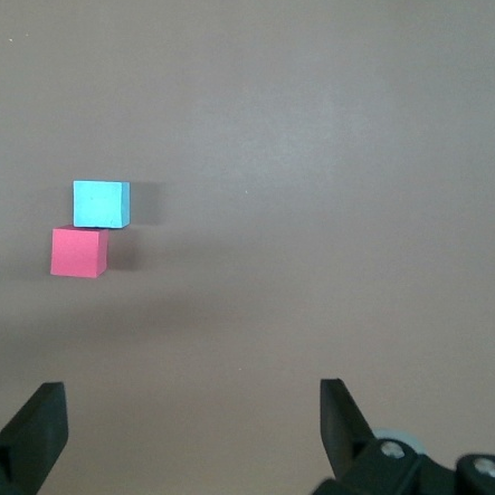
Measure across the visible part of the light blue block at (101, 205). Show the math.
Physical size ≈ 5.8 cm
Edge pixels: (101, 181), (101, 227)
Size in the image = 227 - 181 = 46 px
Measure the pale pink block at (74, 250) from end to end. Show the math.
Physical size ≈ 6.8 cm
Edge pixels: (51, 249), (106, 252)
Size in the image = √((106 - 51)² + (252 - 249)²) = 55 px
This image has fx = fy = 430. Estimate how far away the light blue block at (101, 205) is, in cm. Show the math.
Distance = focal length · physical size / size in the image = 430 · 5.8 / 46 = 54.2 cm
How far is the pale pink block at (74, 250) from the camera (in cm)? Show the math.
Distance = focal length · physical size / size in the image = 430 · 6.8 / 55 = 53.2 cm
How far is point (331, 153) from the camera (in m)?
0.60
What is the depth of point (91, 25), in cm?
58.1
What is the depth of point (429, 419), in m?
0.64
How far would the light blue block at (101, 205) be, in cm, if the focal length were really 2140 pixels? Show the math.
Distance = focal length · physical size / size in the image = 2140 · 5.8 / 46 = 269.8 cm
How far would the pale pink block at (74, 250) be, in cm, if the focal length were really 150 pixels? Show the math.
Distance = focal length · physical size / size in the image = 150 · 6.8 / 55 = 18.5 cm
